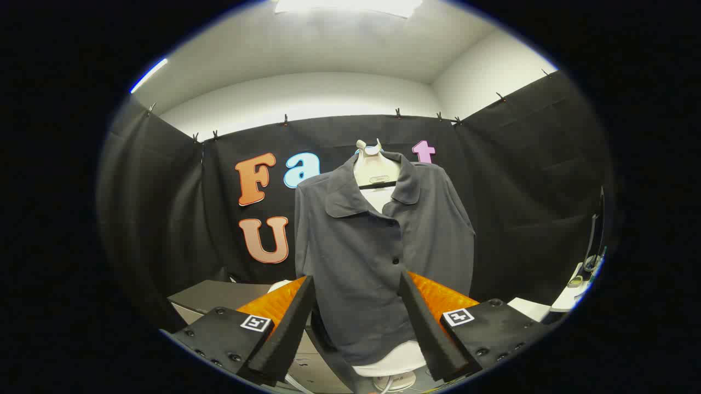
distance from camera to the point at [325, 302]?

12.8 inches

Compared with the point at [272, 135], is the pale mannequin torso at [377, 169] farther from the camera? Yes or no?

No

I need to know: is the point at [482, 143] nearer the camera than the point at [381, 267] is? Yes or no?

No

Based on this photo, what's the distance between the point at [381, 267] and the pale mannequin torso at [377, 169]?

10.6 inches

How far away from the viewer does the point at [382, 156] sit?

18.1 inches

How far does the point at [301, 193] lie from the point of view of this shot?

15.9 inches

